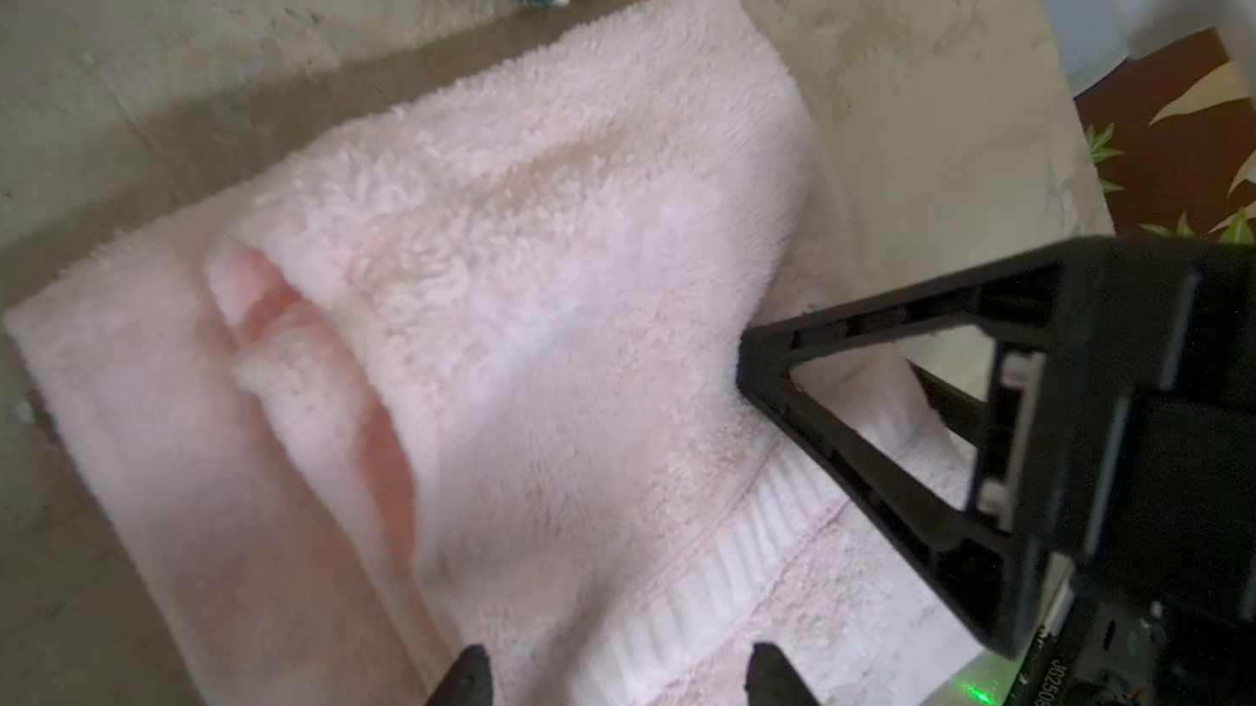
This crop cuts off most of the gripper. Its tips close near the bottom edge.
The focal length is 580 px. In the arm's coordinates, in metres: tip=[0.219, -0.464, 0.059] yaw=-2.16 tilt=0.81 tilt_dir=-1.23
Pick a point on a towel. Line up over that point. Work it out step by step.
Towel: pixel (524, 296)
Going straight down, the gripper lands at: (573, 642)
Gap right in the image: about -0.017 m
Gap up in the image: about 0.061 m
Image right, in the arm's axes = (cos(yaw), sin(yaw)) = (cos(-2.16), sin(-2.16)) = (-0.556, -0.831)
Image up, in the arm's axes = (-sin(yaw), cos(yaw)) = (0.831, -0.556)
Move = gap right * image right + gap up * image up = -0.017 * (-0.556, -0.831) + 0.061 * (0.831, -0.556) = (0.060, -0.020) m
New position = tip + move = (0.219, -0.464) + (0.060, -0.020) = (0.279, -0.484) m
Length of the move = sqrt(0.060^2 + (-0.020)^2) = 0.063 m
Lined up to begin with (within 0.02 m)? 0.063 >= 0.02, so no
